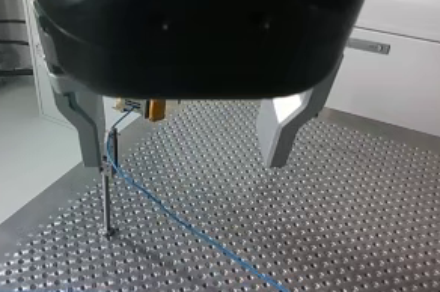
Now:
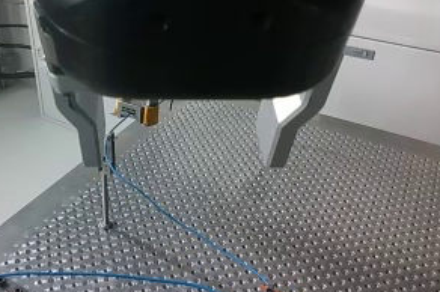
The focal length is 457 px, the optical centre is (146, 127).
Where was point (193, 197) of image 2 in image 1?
[203, 201]
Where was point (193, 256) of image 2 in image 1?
[205, 267]
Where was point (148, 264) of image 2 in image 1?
[154, 276]
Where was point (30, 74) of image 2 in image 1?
[29, 71]
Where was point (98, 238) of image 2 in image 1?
[99, 246]
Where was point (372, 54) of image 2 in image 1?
[387, 48]
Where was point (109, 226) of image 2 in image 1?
[110, 233]
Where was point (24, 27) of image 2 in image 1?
[22, 23]
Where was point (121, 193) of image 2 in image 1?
[124, 196]
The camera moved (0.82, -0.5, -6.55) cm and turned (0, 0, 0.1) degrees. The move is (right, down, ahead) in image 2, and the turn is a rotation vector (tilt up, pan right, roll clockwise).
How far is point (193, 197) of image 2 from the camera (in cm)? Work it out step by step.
Match in image 1: (203, 201)
Lens distortion: small
Corrected for the turn = (203, 201) rotated by (0, 0, -0.1) degrees = (203, 201)
Shift in x = 203 − 193 = 10 px
Pixels from centre = 203 − 146 = 57 px
Depth = (focal length × move right − pixels from centre × move ahead) / shift = (457 × 0.82 − 57 × (-6.55)) / 10 = (374.74 − (-373.35)) / 10 = 748.09 / 10 = 74.8 cm
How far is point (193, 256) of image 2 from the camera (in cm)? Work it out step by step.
Match in image 1: (205, 267)
Lens distortion: small
Corrected for the turn = (205, 267) rotated by (0, 0, -0.1) degrees = (205, 267)
Shift in x = 205 − 193 = 12 px
Pixels from centre = 205 − 146 = 59 px
Depth = (focal length × move right − pixels from centre × move ahead) / shift = (457 × 0.82 − 59 × (-6.55)) / 12 = (374.74 − (-386.45)) / 12 = 761.19 / 12 = 63.4 cm
